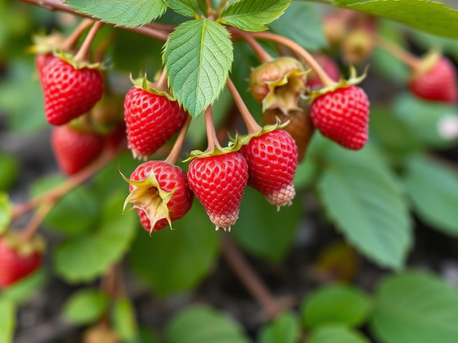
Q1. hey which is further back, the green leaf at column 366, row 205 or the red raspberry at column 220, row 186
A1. The green leaf

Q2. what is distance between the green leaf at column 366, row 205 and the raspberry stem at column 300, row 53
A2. Roughly 11.9 centimeters

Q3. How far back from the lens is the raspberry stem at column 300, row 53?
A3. Roughly 22.3 centimeters

